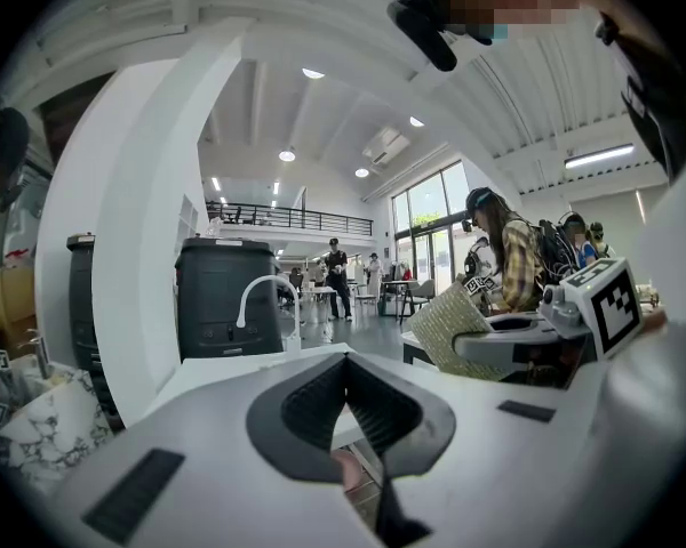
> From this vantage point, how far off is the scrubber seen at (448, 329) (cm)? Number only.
16.0
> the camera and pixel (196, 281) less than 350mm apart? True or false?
False.
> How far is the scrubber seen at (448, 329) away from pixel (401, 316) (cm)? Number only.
291.2
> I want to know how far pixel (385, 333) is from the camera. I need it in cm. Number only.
243.6
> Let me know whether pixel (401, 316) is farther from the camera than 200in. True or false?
False.
